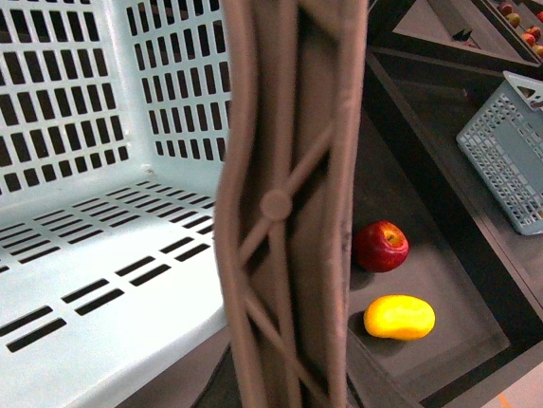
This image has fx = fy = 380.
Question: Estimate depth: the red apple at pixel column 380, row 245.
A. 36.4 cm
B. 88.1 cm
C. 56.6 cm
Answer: C.

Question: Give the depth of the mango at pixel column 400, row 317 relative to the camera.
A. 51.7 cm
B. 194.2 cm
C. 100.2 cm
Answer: A.

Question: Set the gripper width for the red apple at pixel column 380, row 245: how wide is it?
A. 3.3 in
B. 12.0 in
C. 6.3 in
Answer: A.

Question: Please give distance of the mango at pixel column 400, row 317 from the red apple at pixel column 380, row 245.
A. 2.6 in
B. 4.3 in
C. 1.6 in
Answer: B.

